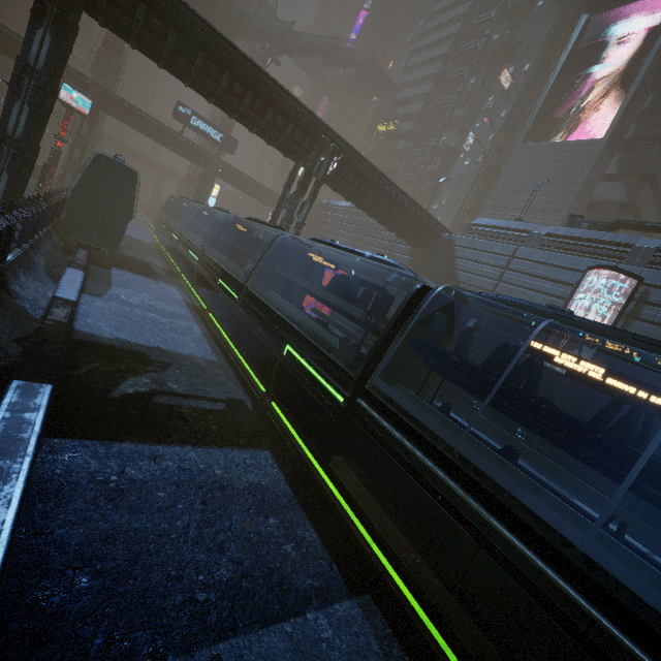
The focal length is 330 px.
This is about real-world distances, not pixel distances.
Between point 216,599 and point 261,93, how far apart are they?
70.6 ft

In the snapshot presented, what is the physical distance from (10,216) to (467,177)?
46939 millimetres

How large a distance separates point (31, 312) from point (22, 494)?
27.4 ft

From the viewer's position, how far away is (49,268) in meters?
14.4

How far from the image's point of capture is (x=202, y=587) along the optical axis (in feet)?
16.6

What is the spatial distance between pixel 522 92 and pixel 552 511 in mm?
54097

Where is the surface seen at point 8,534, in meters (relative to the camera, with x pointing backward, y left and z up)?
(-3.90, 3.80, -2.41)

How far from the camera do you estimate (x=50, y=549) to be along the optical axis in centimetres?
461

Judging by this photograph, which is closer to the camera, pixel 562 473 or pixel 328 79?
pixel 562 473

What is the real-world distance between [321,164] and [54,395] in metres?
20.9

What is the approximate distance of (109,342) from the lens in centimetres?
1109

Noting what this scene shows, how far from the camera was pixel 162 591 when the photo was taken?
4766 millimetres

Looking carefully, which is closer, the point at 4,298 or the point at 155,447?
the point at 155,447

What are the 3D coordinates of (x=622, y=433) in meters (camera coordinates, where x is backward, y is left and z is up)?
(-4.38, -3.87, -1.36)

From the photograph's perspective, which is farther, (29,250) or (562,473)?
(29,250)

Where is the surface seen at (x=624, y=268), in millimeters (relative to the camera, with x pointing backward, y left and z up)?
(-18672, -16600, 3530)

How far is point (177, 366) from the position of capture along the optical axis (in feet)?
38.4

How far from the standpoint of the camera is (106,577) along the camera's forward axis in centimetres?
461

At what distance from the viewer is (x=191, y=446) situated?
8.01 m

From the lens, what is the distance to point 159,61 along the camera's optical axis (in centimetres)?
1673

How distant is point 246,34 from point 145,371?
2226 inches

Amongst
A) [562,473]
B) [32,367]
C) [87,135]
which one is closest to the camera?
[562,473]

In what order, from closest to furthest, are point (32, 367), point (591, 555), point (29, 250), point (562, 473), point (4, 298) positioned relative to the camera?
point (591, 555) → point (562, 473) → point (32, 367) → point (4, 298) → point (29, 250)
